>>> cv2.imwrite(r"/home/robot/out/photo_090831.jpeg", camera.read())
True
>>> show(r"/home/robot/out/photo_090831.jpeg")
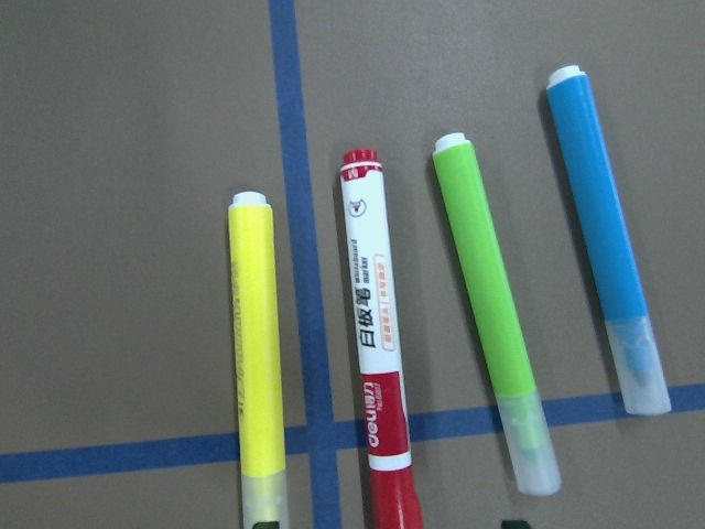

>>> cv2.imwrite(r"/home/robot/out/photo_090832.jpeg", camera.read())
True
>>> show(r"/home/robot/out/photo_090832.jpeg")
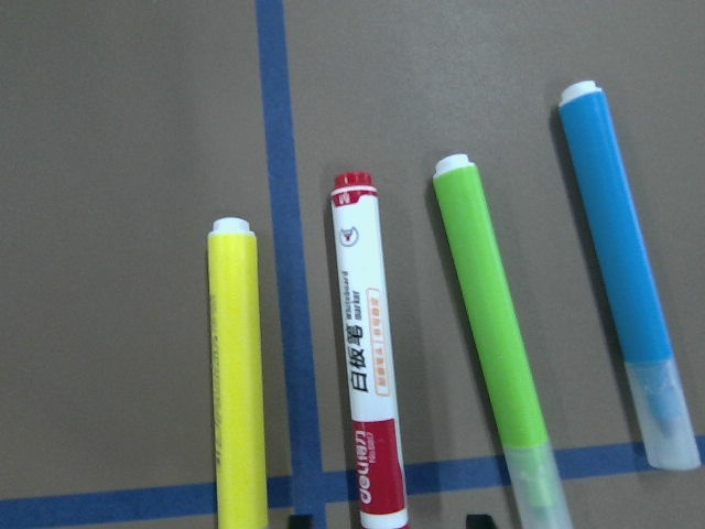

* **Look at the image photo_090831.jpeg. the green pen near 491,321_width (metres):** 0.015
